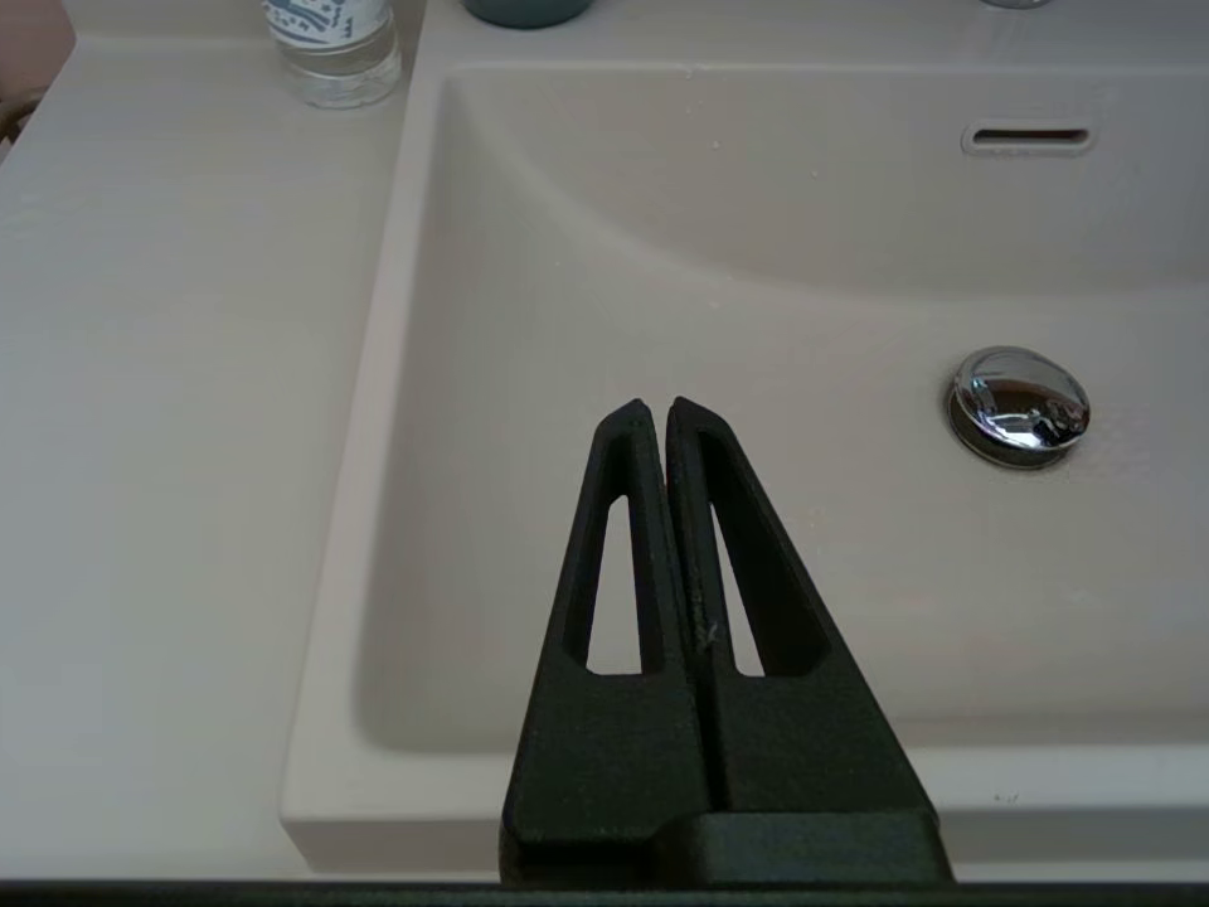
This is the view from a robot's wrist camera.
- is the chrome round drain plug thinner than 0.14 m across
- yes
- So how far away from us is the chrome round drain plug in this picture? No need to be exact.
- 0.43 m
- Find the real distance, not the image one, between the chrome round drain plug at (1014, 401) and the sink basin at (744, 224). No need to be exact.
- 0.17 m
